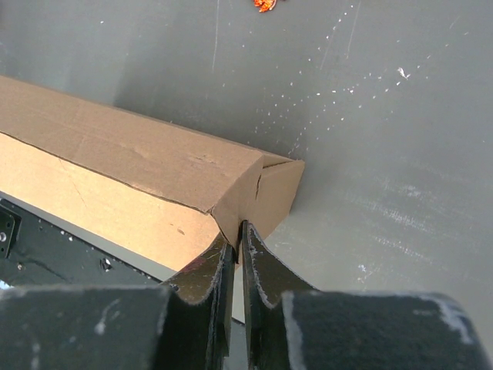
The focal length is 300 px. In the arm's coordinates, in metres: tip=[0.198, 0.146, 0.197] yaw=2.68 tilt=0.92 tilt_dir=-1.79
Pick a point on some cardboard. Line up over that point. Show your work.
Cardboard: at (156, 186)
Spot straight below the gripper: (270, 216)
Gap right in the image ≈ -0.038 m
Gap up in the image ≈ 0.021 m
Image right, in the arm's axes = (cos(yaw), sin(yaw)) = (cos(2.68), sin(2.68)) = (-0.895, 0.445)
Image up, in the arm's axes = (-sin(yaw), cos(yaw)) = (-0.445, -0.895)
Move = gap right * image right + gap up * image up = -0.038 * (-0.895, 0.445) + 0.021 * (-0.445, -0.895) = (0.025, -0.036) m
Target = tip + move = (0.198, 0.146) + (0.025, -0.036) = (0.223, 0.110) m
Length of the move = sqrt(0.025^2 + (-0.036)^2) = 0.044 m
Lined up to begin with (within 0.02 m)? 0.044 >= 0.02, so no
